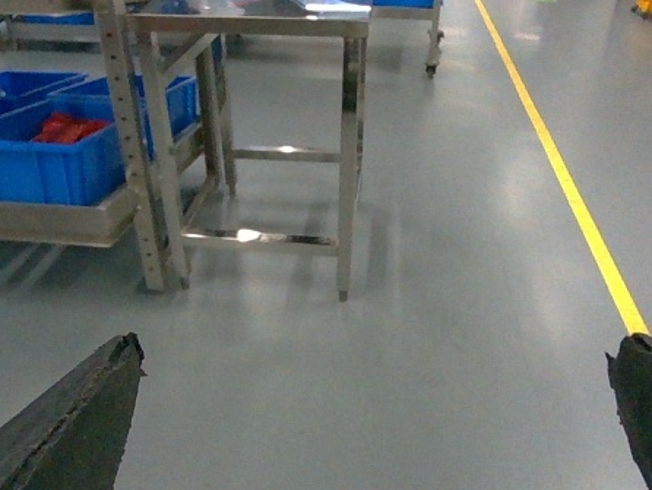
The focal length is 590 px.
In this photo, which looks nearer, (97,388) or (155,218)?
(97,388)

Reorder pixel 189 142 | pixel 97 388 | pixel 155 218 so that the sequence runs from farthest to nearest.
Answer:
pixel 189 142 > pixel 155 218 > pixel 97 388

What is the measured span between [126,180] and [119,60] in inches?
15.33

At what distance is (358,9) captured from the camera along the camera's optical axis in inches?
51.73

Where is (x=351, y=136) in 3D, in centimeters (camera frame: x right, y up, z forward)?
(5.8, 25.1, 135.3)

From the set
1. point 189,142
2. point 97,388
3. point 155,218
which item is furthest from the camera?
point 189,142

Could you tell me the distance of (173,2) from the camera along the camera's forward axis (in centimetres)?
136.6

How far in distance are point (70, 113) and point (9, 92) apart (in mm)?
586

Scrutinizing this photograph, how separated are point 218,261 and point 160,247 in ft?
0.84

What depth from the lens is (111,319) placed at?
1.59m

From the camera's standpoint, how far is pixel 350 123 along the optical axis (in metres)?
1.33

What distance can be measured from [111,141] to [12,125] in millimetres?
327

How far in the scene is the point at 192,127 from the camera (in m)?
2.09

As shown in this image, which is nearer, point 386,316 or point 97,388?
point 97,388

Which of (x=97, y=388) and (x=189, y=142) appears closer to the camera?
(x=97, y=388)

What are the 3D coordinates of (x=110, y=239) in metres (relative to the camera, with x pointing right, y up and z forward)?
(-0.521, 0.014, 1.412)

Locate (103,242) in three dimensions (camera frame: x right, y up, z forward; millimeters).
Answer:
(-536, 7, 1404)

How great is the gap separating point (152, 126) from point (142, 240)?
1.047 feet

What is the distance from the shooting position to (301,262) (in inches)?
71.31

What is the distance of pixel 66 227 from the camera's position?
54.74 inches

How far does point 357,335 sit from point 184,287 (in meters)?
0.53

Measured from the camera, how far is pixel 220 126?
201.2 cm

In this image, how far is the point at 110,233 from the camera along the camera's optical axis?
4.608ft
